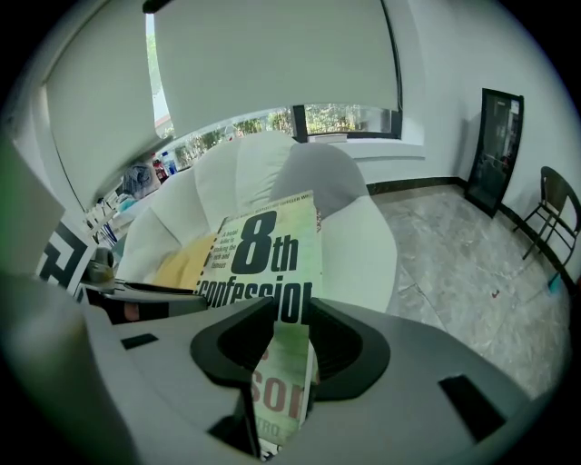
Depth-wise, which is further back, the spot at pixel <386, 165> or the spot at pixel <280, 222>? Ranking the spot at pixel <386, 165> and the spot at pixel <280, 222> by depth, the farther comes out as the spot at pixel <386, 165>.
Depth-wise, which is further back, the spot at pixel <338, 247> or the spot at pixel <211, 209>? Ranking the spot at pixel <338, 247> and the spot at pixel <211, 209> by depth, the farther comes out as the spot at pixel <211, 209>.
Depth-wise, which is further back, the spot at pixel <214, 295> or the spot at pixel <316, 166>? Ranking the spot at pixel <214, 295> and the spot at pixel <316, 166> by depth, the farther comes out as the spot at pixel <316, 166>.
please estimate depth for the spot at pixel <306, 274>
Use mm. The depth of the spot at pixel <306, 274> is 118 mm.
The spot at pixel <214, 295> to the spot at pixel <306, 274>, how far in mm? A straight line from the spot at pixel <214, 295> to the spot at pixel <306, 274> would be 115 mm long.
